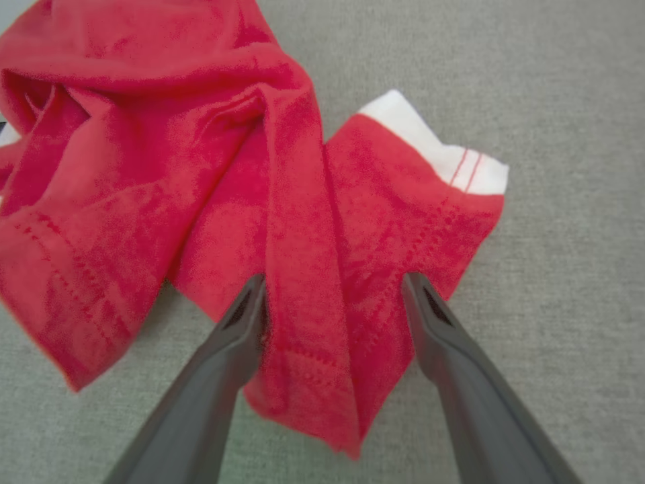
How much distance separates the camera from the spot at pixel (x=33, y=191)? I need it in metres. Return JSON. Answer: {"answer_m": 0.099}
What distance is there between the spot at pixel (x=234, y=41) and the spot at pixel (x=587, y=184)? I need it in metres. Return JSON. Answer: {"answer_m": 0.140}
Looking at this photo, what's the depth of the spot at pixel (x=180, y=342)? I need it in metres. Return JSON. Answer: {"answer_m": 0.111}
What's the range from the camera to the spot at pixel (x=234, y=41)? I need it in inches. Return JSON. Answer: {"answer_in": 4.9}
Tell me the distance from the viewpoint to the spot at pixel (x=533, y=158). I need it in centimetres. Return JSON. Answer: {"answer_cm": 11.9}
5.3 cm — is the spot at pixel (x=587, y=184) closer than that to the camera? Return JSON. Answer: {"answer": false}
